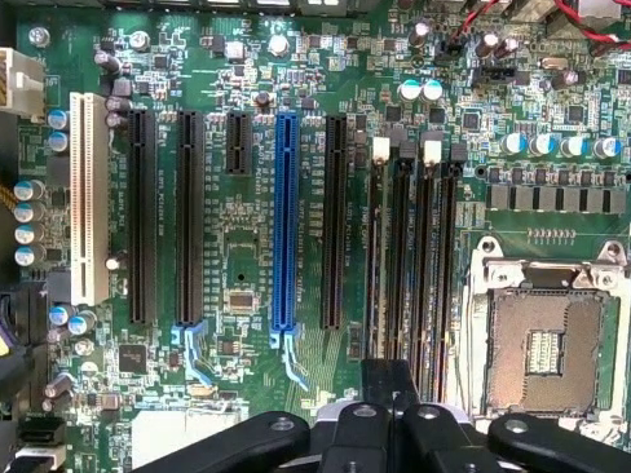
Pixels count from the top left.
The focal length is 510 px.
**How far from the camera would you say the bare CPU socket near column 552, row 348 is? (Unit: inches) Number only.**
8.7

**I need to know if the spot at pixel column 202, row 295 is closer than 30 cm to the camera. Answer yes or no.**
yes

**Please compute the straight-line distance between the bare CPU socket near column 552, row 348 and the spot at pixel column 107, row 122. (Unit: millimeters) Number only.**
213

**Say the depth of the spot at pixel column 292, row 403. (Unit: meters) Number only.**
0.229

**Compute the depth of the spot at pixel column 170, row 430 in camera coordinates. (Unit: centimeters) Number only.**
22.7

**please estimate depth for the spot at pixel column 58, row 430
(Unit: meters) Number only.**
0.229

